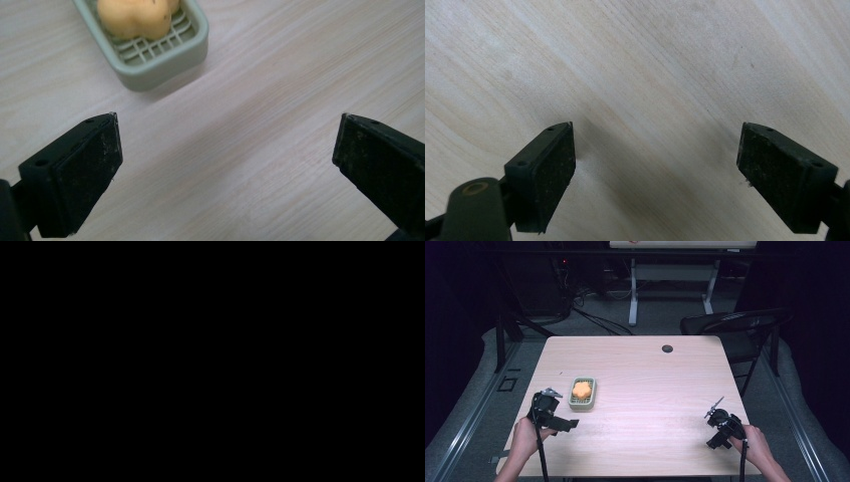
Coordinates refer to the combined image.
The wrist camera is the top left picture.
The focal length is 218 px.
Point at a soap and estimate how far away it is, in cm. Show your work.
Pixel: (136, 16)
Endpoints: (100, 20), (170, 20)
Size in pixels = 170 - 100 = 70 px
Real size ≈ 5.0 cm
Distance = focal length * real size / size in pixels = 218 * 5.0 / 70 = 15.6 cm
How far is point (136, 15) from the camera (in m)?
0.153
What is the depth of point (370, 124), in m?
0.076
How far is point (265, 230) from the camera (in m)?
0.180
